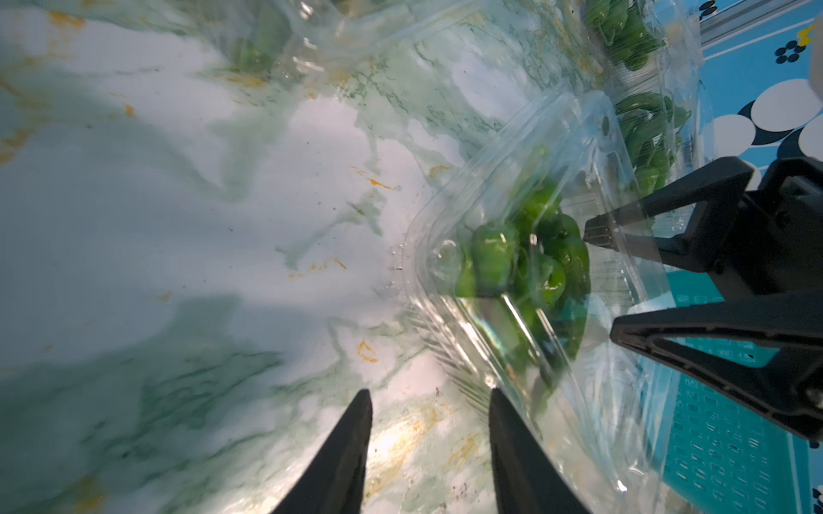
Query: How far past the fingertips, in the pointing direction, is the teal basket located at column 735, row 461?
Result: 0.079 m
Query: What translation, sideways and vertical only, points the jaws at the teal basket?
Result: 0.268 m right; 0.185 m down
